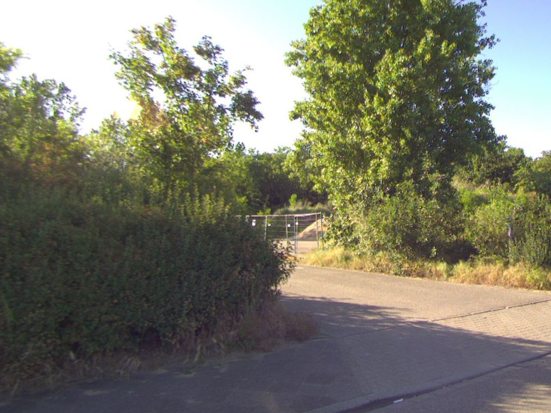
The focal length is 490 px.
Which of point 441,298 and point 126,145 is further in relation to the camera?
point 441,298

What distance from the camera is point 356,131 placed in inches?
653

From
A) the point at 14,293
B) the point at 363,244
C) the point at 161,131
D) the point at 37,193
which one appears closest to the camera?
the point at 14,293

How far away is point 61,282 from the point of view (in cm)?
518

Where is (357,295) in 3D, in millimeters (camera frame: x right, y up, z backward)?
(1721, -1777, -10015)

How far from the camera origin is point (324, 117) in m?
19.4

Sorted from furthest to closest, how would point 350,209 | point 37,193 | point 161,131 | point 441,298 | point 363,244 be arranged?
point 350,209
point 363,244
point 441,298
point 161,131
point 37,193

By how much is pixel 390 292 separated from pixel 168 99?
234 inches

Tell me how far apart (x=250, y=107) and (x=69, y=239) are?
278 cm

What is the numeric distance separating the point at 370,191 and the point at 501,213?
5132mm

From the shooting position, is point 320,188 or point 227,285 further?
point 320,188

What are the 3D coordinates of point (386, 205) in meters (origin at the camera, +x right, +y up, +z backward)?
(3.23, 0.03, -13.94)

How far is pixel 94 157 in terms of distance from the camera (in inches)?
298

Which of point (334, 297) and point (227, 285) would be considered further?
point (334, 297)

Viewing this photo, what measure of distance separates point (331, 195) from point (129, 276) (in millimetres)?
14598

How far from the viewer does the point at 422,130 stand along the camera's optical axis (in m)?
15.2

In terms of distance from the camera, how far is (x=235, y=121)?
288 inches

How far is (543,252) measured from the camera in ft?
36.3

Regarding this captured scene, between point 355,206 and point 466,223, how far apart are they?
4.89 m

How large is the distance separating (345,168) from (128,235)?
13397 mm

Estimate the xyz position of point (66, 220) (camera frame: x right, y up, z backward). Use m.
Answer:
(-2.10, -0.14, -5.37)

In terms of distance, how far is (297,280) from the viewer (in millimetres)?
12615

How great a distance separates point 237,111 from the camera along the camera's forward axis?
7121mm
